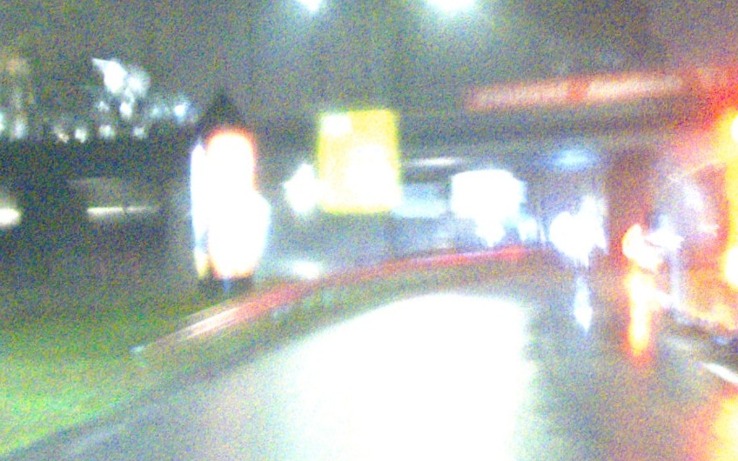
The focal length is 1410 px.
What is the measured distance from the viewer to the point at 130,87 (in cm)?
1781

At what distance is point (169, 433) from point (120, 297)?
822 inches

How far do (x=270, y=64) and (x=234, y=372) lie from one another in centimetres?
3032

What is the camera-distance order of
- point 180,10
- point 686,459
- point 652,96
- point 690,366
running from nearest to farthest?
1. point 686,459
2. point 180,10
3. point 690,366
4. point 652,96

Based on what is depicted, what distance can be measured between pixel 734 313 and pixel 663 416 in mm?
6387

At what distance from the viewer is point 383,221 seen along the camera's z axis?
45999mm

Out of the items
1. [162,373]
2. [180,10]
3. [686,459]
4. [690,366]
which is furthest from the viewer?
[690,366]

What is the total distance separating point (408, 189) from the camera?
151 feet

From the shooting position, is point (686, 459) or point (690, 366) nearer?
point (686, 459)

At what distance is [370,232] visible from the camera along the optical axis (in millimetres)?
46149

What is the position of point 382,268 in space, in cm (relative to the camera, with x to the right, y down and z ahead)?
(43, 118, 4611)

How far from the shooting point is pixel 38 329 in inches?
891

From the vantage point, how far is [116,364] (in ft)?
52.6

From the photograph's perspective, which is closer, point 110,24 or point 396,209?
point 110,24

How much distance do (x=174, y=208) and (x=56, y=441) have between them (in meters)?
64.8

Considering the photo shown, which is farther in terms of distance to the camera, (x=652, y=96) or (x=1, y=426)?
(x=652, y=96)

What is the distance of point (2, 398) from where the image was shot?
1228 cm

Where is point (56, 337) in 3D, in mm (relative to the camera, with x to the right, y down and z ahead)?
(-4715, 1526, 21095)

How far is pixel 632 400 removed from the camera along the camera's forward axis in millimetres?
13924

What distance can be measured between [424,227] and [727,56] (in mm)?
18338

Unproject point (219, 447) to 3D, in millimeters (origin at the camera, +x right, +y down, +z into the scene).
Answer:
(-1130, 1565, 10607)

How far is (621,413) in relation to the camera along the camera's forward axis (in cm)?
1273

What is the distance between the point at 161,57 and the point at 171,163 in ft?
193
